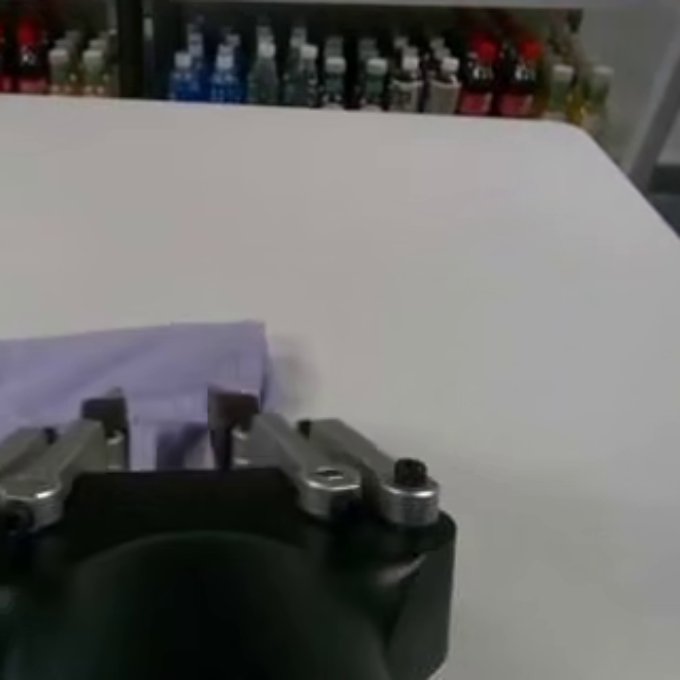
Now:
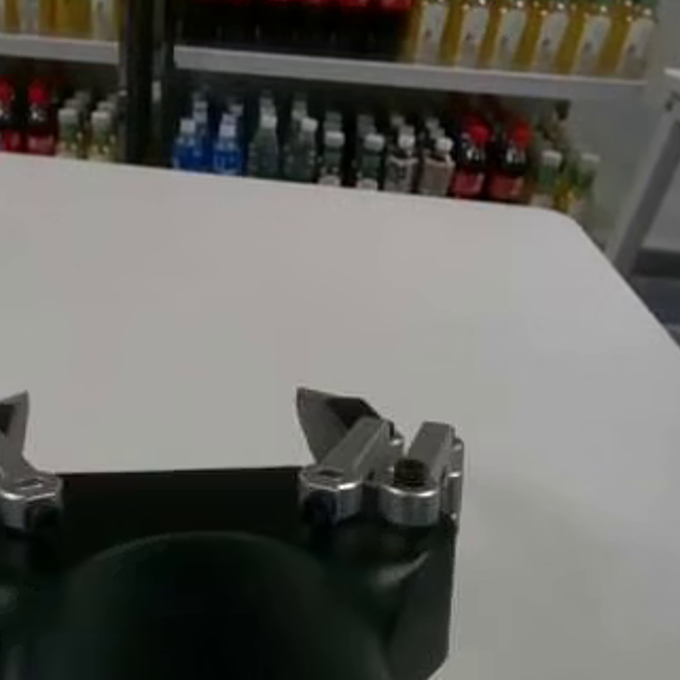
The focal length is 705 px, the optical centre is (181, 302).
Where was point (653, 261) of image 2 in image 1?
[670, 177]
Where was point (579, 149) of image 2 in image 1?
[591, 62]
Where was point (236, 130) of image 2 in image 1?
[233, 61]
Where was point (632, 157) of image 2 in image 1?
[648, 67]
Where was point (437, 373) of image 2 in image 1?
[442, 297]
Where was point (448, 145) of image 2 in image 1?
[453, 65]
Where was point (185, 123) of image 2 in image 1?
[180, 57]
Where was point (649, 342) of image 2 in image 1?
[665, 254]
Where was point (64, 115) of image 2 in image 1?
[55, 56]
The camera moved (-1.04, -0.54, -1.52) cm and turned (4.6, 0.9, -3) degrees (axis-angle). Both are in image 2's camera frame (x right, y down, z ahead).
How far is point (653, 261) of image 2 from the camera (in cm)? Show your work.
In image 1: (670, 177)
Lens distortion: small
With the camera's turn undone = (670, 177) rotated by (-4.6, -0.9, 3) degrees = (654, 261)
Parallax in x = 654 − 653 = 1 px, too small to triangulate
Depth ≈ 216.4 cm
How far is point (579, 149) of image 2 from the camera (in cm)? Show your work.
In image 1: (591, 62)
Lens distortion: small
With the camera's turn undone = (591, 62) rotated by (-4.6, -0.9, 3) degrees = (578, 146)
Parallax in y = 146 − 149 = -3 px, too small to triangulate
Depth ≈ 142.1 cm
